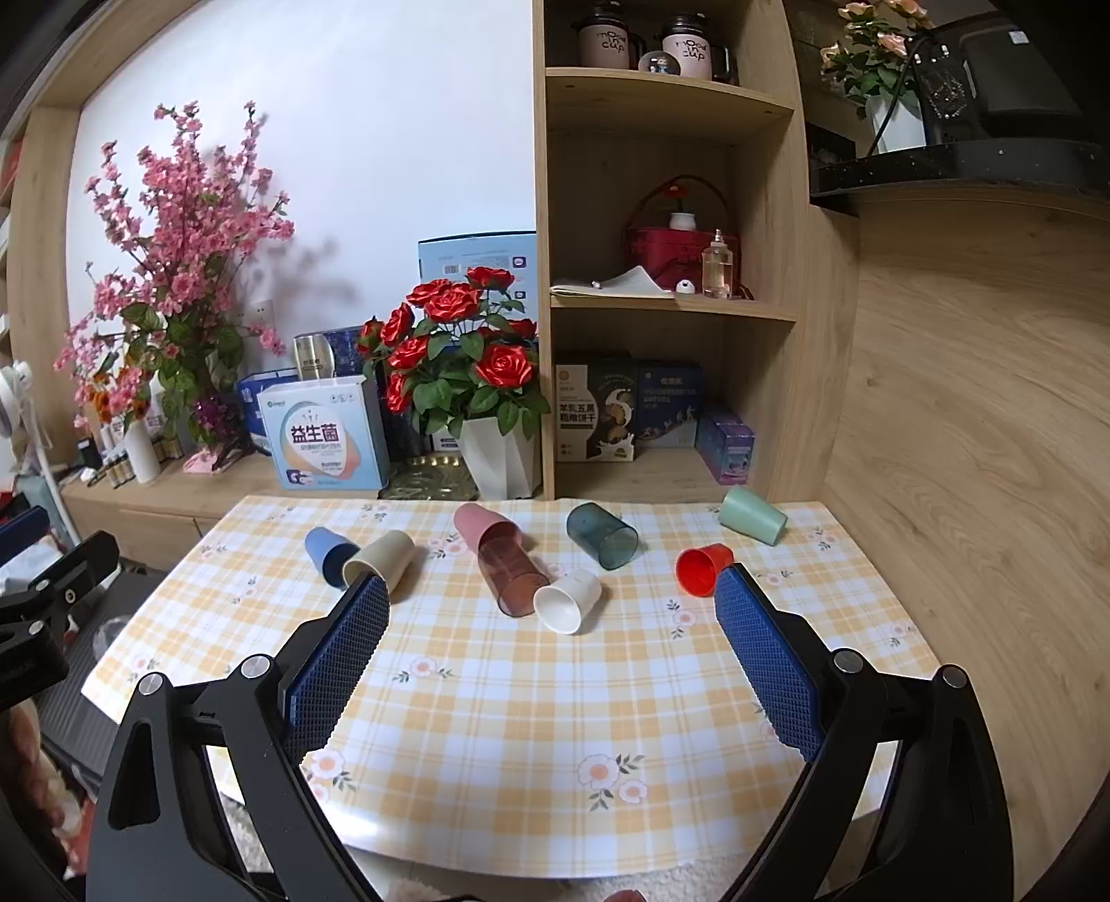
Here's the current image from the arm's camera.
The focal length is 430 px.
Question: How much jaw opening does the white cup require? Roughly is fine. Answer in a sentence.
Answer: I'd estimate 59 millimetres.

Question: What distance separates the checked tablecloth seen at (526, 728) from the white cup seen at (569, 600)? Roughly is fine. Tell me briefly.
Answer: Somewhere around 160 millimetres.

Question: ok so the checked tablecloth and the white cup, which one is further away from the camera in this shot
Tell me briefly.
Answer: Farther: the white cup

